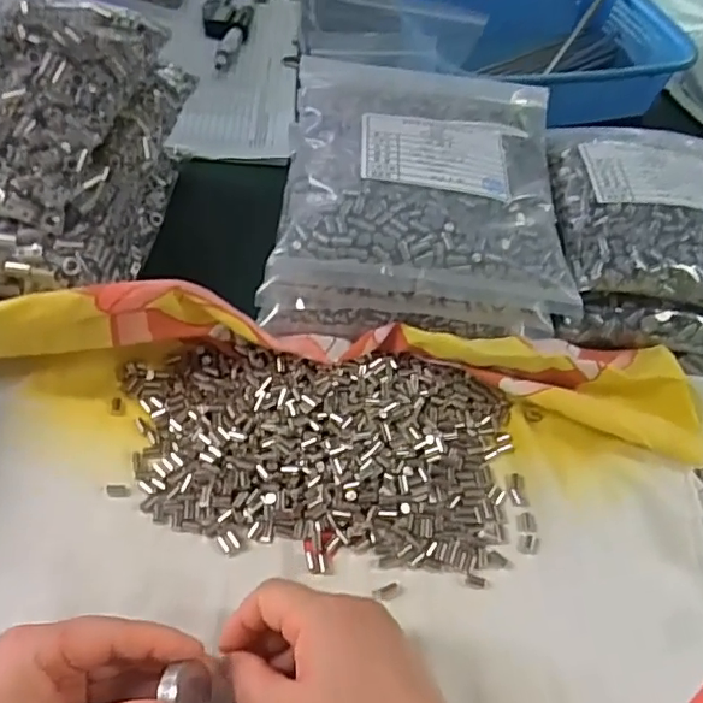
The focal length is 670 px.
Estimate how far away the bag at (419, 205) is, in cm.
46.8
